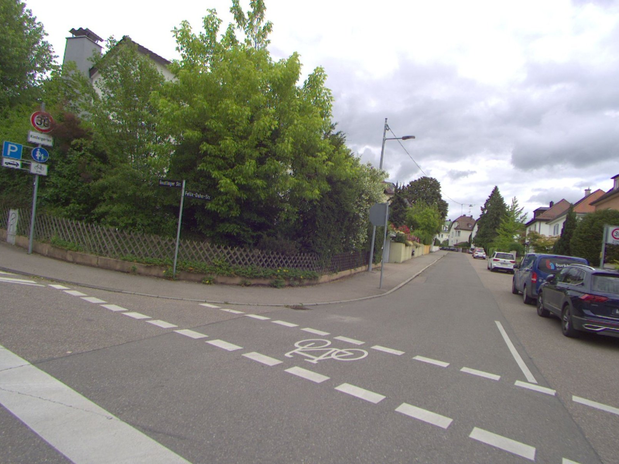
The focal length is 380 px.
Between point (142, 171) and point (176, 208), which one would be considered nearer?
point (142, 171)

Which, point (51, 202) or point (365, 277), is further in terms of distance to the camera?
point (365, 277)

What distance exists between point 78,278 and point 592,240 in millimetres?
30780

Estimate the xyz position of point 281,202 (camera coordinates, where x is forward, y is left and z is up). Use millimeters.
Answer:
(14032, 1018, 1048)

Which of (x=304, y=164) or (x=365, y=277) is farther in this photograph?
(x=365, y=277)

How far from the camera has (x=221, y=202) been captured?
440 inches

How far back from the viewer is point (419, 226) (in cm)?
5786

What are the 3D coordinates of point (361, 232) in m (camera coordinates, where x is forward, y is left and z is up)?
(16.96, -2.31, -0.05)

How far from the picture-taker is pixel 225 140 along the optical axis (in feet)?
33.6

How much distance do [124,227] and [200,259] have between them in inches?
114

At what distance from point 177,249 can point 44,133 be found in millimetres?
5409

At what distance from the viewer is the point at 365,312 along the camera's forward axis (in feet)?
31.5

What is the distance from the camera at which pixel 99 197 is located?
1221 centimetres

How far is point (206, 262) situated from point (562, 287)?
9.58m

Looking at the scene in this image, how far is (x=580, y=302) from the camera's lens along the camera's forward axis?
8194 millimetres

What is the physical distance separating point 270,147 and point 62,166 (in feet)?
20.8

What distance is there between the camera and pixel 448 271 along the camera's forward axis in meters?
27.0

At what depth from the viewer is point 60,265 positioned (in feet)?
34.2

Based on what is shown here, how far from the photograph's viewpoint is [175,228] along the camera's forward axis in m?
12.3

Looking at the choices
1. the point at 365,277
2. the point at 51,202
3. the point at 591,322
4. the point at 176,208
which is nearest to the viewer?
the point at 591,322

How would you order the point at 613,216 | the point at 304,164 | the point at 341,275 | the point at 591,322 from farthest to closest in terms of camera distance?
the point at 613,216 → the point at 341,275 → the point at 304,164 → the point at 591,322

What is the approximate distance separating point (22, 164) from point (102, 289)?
7282mm

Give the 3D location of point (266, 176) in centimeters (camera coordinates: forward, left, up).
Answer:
(1202, 132, 167)
